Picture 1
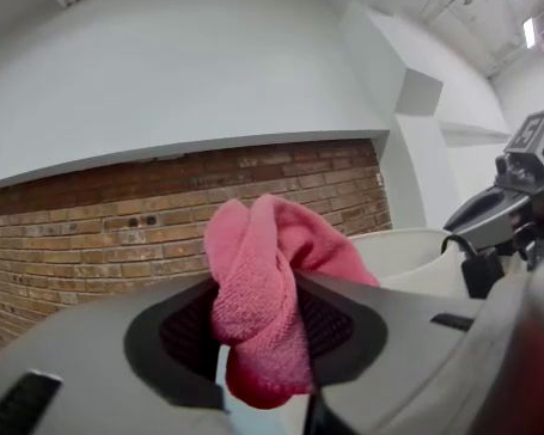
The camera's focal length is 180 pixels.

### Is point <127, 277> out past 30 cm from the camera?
yep

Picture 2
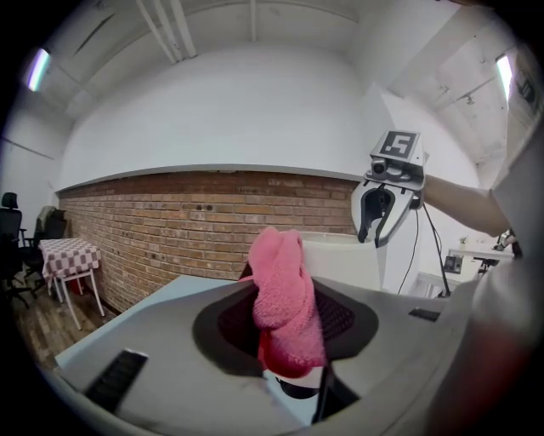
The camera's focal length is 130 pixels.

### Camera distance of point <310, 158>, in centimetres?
approx. 65.4 cm

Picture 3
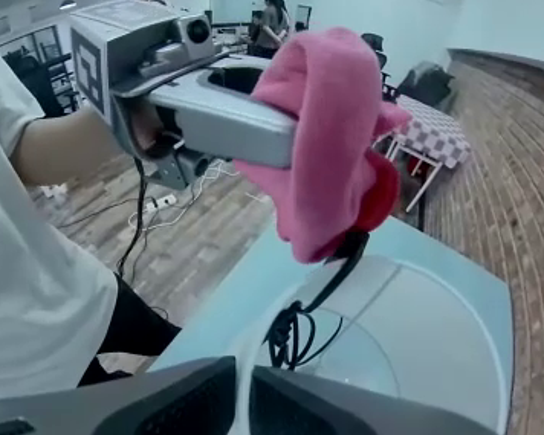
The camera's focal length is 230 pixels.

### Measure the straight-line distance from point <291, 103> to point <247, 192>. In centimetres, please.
approx. 174.0 cm

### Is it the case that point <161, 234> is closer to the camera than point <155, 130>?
nope

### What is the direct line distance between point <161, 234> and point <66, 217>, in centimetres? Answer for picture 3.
approx. 92.3 cm

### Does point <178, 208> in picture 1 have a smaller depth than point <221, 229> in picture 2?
yep

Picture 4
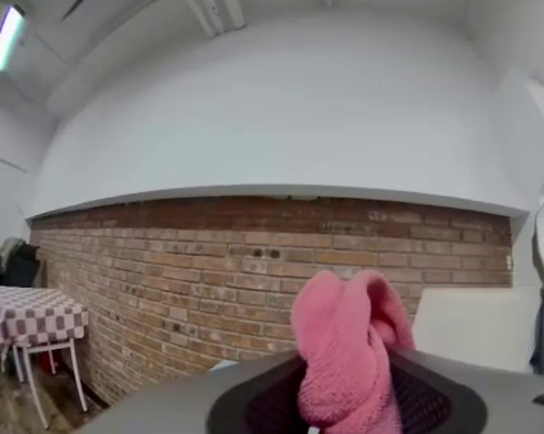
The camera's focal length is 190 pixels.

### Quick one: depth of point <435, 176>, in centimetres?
approx. 50.6 cm

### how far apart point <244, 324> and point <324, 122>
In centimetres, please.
approx. 83.0 cm

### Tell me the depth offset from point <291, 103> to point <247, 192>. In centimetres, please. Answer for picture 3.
approx. 172.3 cm

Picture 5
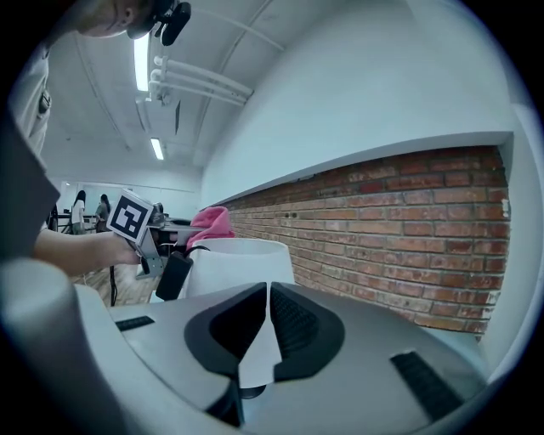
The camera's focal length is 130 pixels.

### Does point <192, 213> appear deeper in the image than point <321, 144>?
yep

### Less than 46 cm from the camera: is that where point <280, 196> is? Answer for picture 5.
nope

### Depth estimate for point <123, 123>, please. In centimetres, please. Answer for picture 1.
approx. 40.9 cm

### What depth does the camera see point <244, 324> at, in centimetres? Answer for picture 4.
approx. 69.5 cm

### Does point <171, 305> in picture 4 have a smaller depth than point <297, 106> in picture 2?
nope

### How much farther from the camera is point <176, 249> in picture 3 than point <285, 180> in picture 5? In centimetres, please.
60.3 cm

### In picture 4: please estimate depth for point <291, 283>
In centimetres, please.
approx. 68.5 cm

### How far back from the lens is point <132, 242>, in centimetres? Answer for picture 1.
approx. 54.0 cm

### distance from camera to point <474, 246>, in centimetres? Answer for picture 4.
approx. 48.0 cm

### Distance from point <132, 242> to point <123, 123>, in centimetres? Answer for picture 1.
approx. 41.8 cm

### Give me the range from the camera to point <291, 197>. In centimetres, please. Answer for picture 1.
approx. 70.9 cm

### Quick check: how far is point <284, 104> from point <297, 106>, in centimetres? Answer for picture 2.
approx. 8.1 cm

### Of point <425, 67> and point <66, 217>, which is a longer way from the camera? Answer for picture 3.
point <425, 67>

